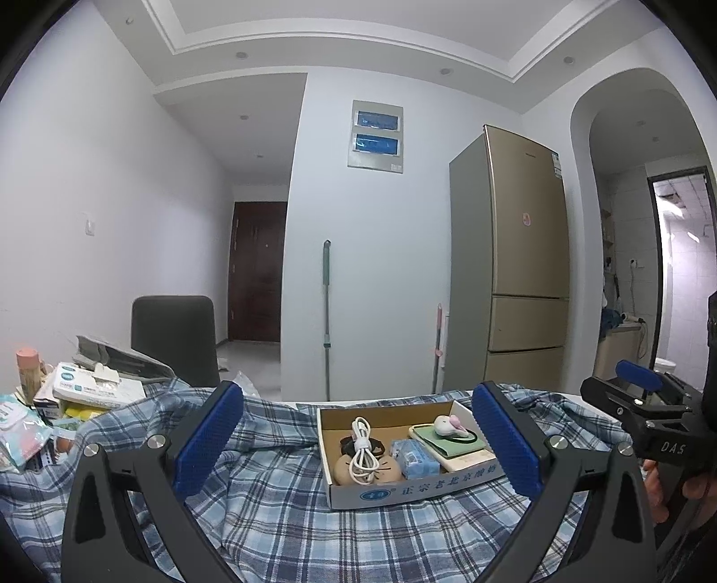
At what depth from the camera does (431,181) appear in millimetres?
1510

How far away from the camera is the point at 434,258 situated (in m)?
1.538

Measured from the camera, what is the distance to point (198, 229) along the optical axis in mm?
2716

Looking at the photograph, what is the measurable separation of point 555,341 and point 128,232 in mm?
2796

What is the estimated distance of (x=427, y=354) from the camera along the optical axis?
156.2 cm

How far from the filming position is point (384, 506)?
23.9cm

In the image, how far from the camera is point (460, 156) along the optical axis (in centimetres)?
134.0

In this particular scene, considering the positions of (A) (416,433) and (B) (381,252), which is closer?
(A) (416,433)

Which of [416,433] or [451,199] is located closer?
[416,433]

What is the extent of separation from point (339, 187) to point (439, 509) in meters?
1.512

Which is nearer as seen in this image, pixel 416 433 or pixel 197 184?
pixel 416 433

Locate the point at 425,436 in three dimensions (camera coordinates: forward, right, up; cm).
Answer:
(34.7, 9.5, -18.8)

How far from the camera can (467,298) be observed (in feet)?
4.363

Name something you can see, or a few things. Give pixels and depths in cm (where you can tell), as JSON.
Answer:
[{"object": "round tan cushion", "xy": [386, 471], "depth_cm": 28.2}, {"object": "white coiled cable", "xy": [361, 453]}]

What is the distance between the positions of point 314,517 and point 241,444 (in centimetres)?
13.3

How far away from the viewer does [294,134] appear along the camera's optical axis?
7.737ft

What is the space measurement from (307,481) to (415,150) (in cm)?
171.8

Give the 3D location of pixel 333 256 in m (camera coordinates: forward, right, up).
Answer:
(1.468, -0.132, 0.248)
